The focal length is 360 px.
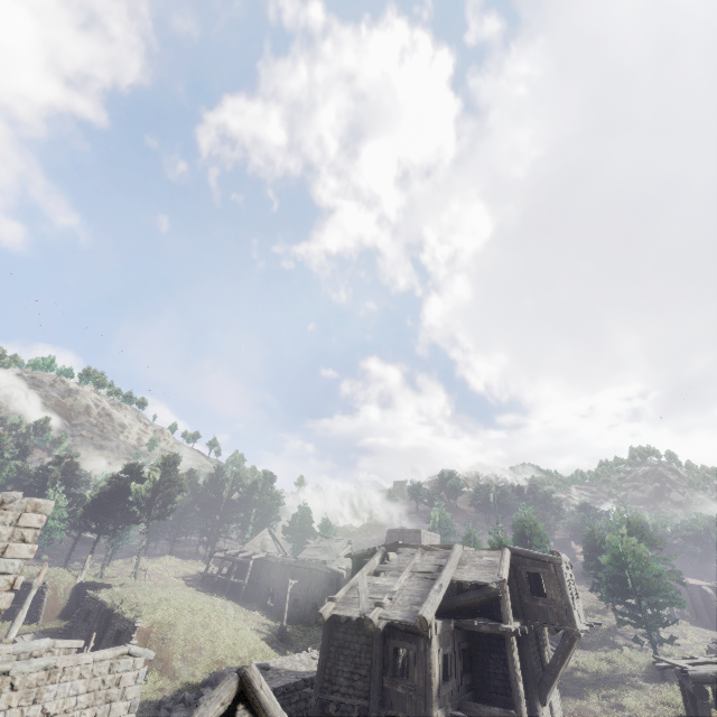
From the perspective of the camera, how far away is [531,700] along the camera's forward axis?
15.0 metres

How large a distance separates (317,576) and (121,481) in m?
26.3

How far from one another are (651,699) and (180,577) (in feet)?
155

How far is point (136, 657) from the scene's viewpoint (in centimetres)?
1398

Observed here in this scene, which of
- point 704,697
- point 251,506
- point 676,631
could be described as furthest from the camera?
point 251,506

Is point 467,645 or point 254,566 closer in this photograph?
point 467,645

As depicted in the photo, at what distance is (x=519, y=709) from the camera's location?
44.4 feet

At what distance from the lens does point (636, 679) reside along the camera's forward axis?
82.4ft

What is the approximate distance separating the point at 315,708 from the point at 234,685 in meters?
9.73

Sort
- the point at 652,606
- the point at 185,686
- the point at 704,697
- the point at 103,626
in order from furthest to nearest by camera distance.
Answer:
the point at 652,606
the point at 103,626
the point at 185,686
the point at 704,697

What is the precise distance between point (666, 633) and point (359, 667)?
40.5 m

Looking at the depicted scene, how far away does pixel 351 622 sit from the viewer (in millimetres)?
15117

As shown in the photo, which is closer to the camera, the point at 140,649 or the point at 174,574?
the point at 140,649

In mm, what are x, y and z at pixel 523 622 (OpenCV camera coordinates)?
(7440, 11878, 16141)

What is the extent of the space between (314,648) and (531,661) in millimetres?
23882

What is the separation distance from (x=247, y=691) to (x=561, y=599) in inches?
577

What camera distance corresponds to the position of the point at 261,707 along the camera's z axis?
7.80 m

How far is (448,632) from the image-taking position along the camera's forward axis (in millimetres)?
15398

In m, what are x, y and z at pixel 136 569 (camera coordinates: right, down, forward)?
(-25.26, 23.99, 40.72)

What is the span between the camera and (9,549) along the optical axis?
35.4ft

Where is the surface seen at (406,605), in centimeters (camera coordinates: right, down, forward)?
(203, 1054, 1529)

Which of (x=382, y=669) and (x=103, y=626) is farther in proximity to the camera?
(x=103, y=626)

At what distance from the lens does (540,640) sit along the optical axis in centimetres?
1847
